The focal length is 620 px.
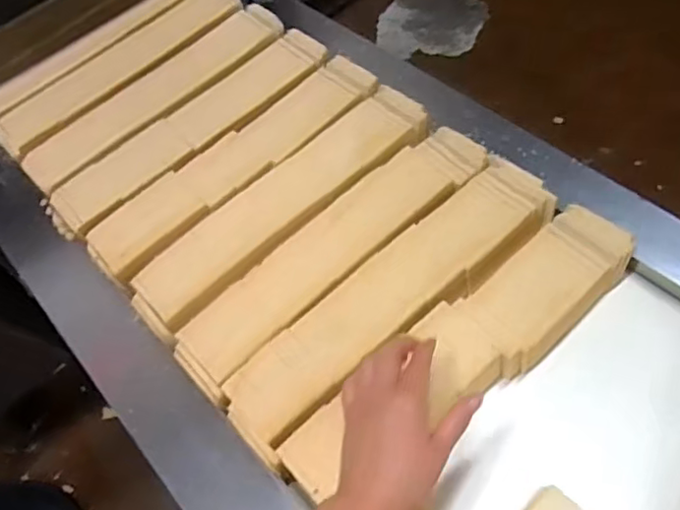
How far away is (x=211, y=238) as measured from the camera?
676 mm

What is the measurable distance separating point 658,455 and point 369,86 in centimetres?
50.8

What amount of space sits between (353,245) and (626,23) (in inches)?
68.56

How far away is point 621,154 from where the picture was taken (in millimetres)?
1859

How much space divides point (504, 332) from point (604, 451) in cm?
13.9

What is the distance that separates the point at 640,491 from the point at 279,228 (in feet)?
1.386

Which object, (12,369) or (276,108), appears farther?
(12,369)

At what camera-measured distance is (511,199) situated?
63.2 cm

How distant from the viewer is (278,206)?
0.679m

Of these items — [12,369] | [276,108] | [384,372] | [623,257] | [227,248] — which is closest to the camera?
[384,372]

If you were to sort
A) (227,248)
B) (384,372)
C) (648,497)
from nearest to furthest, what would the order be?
1. (384,372)
2. (648,497)
3. (227,248)

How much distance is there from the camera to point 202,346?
60.6 centimetres

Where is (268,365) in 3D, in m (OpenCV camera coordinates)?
(-0.067, 0.104, 0.583)

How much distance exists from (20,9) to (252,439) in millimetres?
833

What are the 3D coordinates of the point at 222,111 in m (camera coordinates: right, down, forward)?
(-0.145, -0.177, 0.774)

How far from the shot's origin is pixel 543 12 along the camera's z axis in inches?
79.71

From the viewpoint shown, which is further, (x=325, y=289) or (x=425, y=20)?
(x=425, y=20)

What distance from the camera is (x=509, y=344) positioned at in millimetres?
556

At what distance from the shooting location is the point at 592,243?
0.592 m

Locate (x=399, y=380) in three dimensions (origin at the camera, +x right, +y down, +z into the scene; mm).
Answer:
(45, 95, 468)

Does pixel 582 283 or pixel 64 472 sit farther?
pixel 64 472

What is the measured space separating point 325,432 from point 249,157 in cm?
34.2

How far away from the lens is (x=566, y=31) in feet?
6.599
